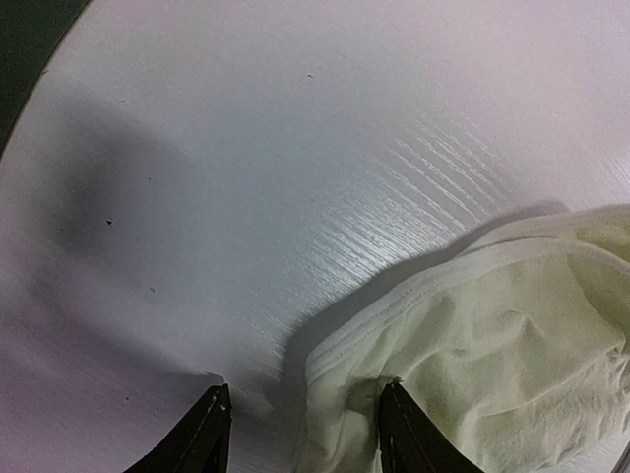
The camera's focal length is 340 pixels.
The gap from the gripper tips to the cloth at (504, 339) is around 3.0in.
